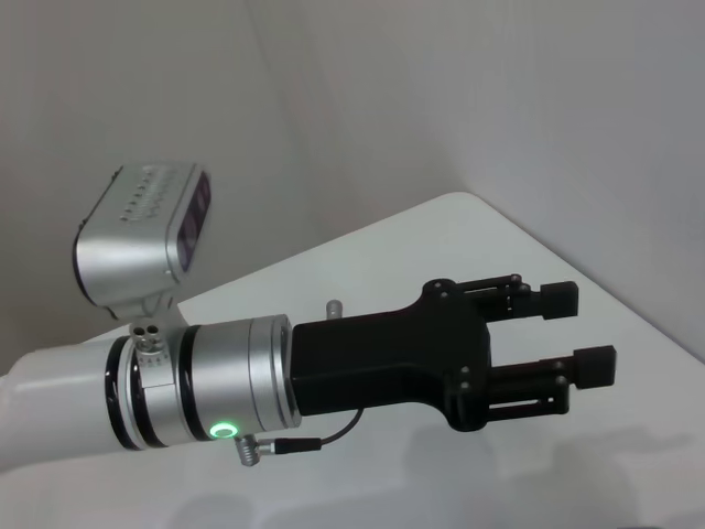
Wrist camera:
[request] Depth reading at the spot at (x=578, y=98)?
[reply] 50.0 centimetres.
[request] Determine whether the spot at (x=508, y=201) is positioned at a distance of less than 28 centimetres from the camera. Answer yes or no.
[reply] No.
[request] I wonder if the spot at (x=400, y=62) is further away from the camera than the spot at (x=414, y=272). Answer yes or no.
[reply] Yes.
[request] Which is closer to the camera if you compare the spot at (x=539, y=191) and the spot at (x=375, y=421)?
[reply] The spot at (x=375, y=421).
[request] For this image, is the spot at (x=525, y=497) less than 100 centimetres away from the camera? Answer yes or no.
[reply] Yes.
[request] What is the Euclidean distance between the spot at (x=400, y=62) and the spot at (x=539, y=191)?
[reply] 25.7 centimetres.
